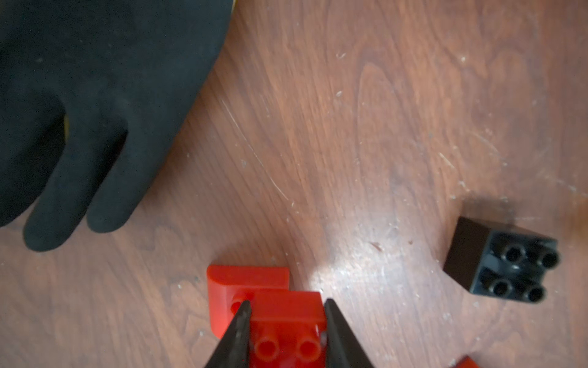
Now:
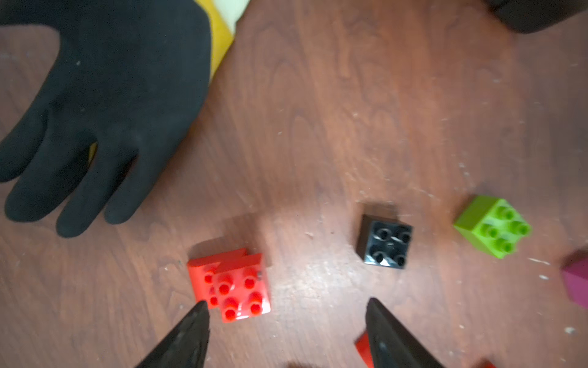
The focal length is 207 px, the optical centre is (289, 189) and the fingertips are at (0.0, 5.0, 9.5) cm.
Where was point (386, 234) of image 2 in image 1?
[518, 254]
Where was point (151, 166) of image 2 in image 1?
[147, 146]
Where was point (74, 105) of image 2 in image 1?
[27, 53]
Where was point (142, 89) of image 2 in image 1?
[127, 25]
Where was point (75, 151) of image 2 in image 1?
[37, 126]
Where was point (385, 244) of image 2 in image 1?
[510, 267]
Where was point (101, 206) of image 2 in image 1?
[83, 208]
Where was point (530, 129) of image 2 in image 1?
out of view
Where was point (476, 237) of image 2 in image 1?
out of view
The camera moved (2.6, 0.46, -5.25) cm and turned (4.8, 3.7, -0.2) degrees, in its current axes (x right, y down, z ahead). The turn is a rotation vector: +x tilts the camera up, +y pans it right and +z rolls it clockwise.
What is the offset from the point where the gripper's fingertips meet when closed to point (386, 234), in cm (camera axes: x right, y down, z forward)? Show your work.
Same point in image 1: (518, 254)
Lens distortion: small
With the camera's turn undone = (518, 254) rotated by (-4.8, -3.7, 0.2) degrees = (496, 269)
Disparity in x = 496 - 386 = 110 px
Pixels from centre = 496 - 289 = 207 px
Depth = (focal length * move right - pixels from centre * move ahead) / disparity = (207 * 2.6 - 207 * (-5.25)) / 110 = (538.2 - (-1086.75)) / 110 = 1624.95 / 110 = 14.8 cm
Right of the camera ≈ 7.0 cm
Down from the camera ≈ 3.0 cm
Offset = (right, down, depth) - fingertips = (7.0, 3.0, 14.8) - (0.0, 5.0, 9.5) = (7.0, -2.0, 5.3) cm
Would closing now pinch that exact spot? no
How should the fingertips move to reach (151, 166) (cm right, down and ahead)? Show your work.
Same point in image 1: (147, 146)
Lens distortion: small
With the camera's turn undone = (147, 146) rotated by (-4.8, -3.7, 0.2) degrees = (129, 162)
Disparity in x = 129 - 151 = -22 px
Pixels from centre = 129 - 289 = -160 px
Depth = (focal length * move right - pixels from centre * move ahead) / disparity = (207 * 2.6 - (-160) * (-5.25)) / (-22) = (538.2 - 840) / (-22) = -301.8 / (-22) = 13.7 cm
Right of the camera = (x - centre x) * depth / focal length = (151 - 289) * 13.7 / 207 = -9.1 cm
Down from the camera = (y - centre y) * depth / focal length = (166 - 189) * 13.7 / 207 = -1.5 cm
Offset = (right, down, depth) - fingertips = (-9.1, -1.5, 13.7) - (0.0, 5.0, 9.5) = (-9.1, -6.5, 4.2) cm
Would closing now pinch that exact spot? no
